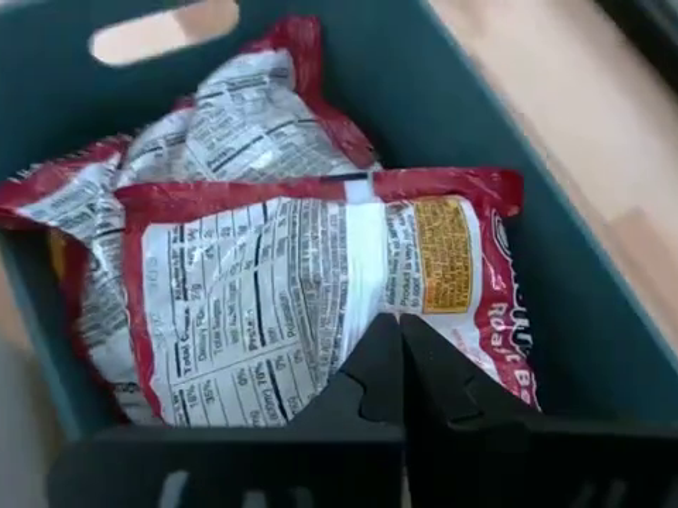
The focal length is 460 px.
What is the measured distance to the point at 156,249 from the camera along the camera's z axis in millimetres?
131

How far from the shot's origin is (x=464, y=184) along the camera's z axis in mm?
134

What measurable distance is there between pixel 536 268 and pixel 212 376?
0.096 m

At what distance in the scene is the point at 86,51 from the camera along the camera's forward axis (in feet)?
0.486

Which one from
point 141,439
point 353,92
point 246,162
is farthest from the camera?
point 353,92

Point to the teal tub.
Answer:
(19, 98)

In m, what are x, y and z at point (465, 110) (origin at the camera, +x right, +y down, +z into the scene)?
(0.038, -0.043, 0.138)

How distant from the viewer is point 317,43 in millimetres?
171

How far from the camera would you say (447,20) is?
0.233m

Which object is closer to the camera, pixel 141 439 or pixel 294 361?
pixel 141 439

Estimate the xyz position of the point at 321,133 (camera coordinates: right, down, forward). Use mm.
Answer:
(-6, -40, 154)

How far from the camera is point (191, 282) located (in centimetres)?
12.8

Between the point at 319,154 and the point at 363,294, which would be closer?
the point at 363,294

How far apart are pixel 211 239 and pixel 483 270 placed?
0.077 meters

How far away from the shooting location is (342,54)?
174 mm

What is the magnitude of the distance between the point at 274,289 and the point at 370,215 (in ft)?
0.109

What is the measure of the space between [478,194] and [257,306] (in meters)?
0.070

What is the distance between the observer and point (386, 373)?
0.248 ft
